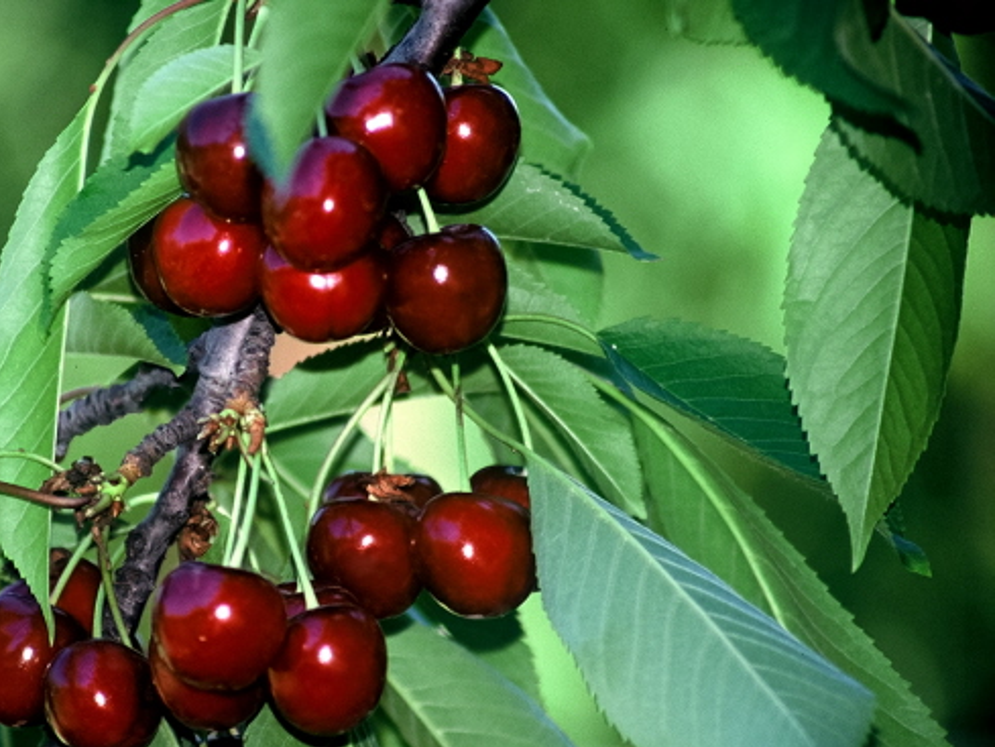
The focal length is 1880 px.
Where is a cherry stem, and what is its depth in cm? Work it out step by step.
Pixel: (289, 530)
Edge pixels: (263, 440), (312, 607)
Apparent size = sqrt((312 - 263)^2 + (607 - 440)^2) = 174 px
Actual size: about 3.4 cm
Depth = focal length * actual size / apparent size = 1880 * 3.4 / 174 = 36.7 cm
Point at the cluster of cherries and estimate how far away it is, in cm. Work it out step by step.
Pixel: (338, 214)
Edge pixels: (131, 251), (509, 174)
Apparent size = sqrt((509 - 131)^2 + (251 - 174)^2) = 386 px
Actual size: about 7.2 cm
Depth = focal length * actual size / apparent size = 1880 * 7.2 / 386 = 35.1 cm
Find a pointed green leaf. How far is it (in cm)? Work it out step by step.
Pixel: (27, 357)
Edge pixels: (43, 609), (84, 104)
Apparent size = sqrt((84 - 43)^2 + (609 - 104)^2) = 507 px
Actual size: about 10.1 cm
Depth = focal length * actual size / apparent size = 1880 * 10.1 / 507 = 37.5 cm
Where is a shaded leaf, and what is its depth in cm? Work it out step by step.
Pixel: (869, 330)
Edge pixels: (829, 131), (861, 558)
Apparent size = sqrt((861 - 829)^2 + (558 - 131)^2) = 428 px
Actual size: about 8.1 cm
Depth = focal length * actual size / apparent size = 1880 * 8.1 / 428 = 35.6 cm
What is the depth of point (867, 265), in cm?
35.8
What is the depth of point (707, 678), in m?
0.326
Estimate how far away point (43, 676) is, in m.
0.364
